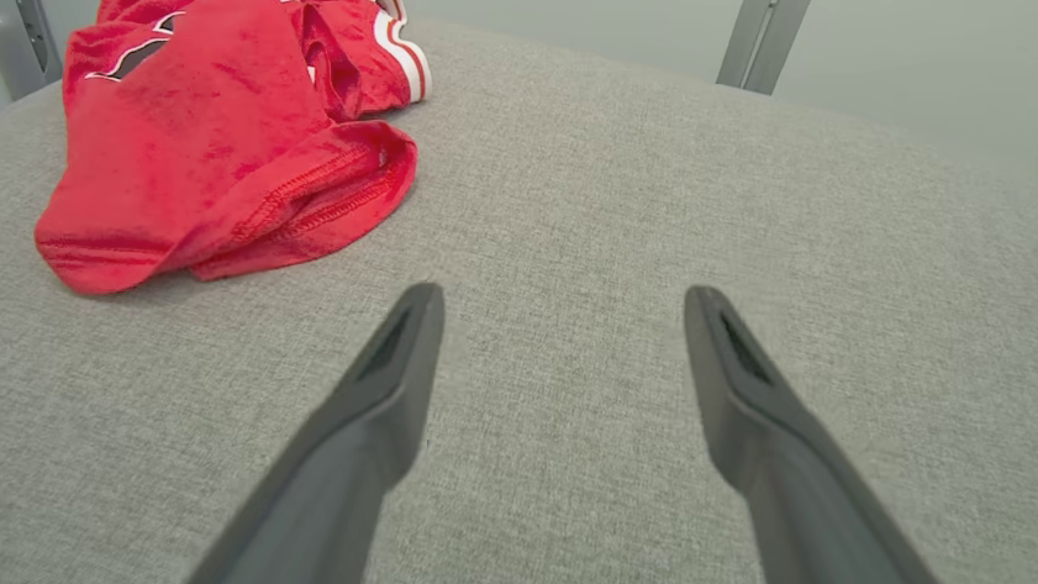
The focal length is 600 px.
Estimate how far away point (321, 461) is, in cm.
7.3
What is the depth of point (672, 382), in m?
0.216
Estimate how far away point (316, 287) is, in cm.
22.8
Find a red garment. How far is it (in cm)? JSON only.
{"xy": [230, 178], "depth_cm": 22.6}
